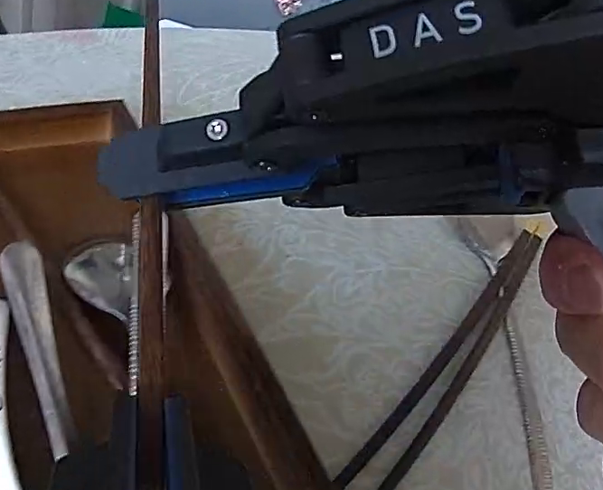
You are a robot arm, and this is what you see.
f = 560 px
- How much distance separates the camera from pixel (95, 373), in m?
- Its depth is about 0.164 m.
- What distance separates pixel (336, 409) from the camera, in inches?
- Approximately 8.0 in.
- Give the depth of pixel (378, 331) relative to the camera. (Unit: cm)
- About 23.9 cm.
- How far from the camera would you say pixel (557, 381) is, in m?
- It's roughly 0.259 m from the lens.
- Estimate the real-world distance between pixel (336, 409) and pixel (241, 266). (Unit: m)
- It comes to 0.074 m.
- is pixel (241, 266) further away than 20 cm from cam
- Yes
